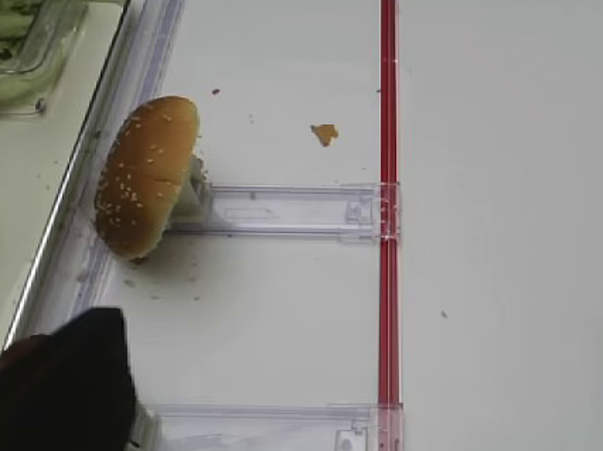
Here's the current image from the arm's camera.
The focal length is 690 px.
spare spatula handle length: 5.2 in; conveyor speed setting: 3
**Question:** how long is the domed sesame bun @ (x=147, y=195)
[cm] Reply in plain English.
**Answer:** 8.4 centimeters.

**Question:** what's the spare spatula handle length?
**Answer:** The spare spatula handle is 5.2 in long.

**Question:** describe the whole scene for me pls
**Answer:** A sesame-topped bun is tipped on its side against clear plastic fittings on a white surface, with scattered crumbs around it. A red strip runs lengthwise down the surface, and clear plastic crosspieces meet it. A clear container with something green inside is at the top left, and a dark shape, probably part of the gripper, is at the lower left.

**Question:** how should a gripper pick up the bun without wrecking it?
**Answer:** Gently, with a light, wide grip.

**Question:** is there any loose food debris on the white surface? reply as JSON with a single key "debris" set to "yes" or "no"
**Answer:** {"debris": "yes"}

